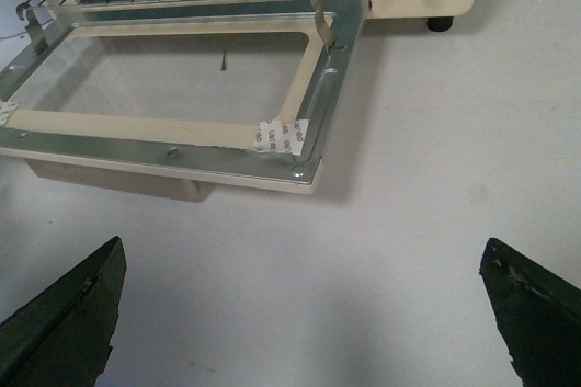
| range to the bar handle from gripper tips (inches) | 8.5 |
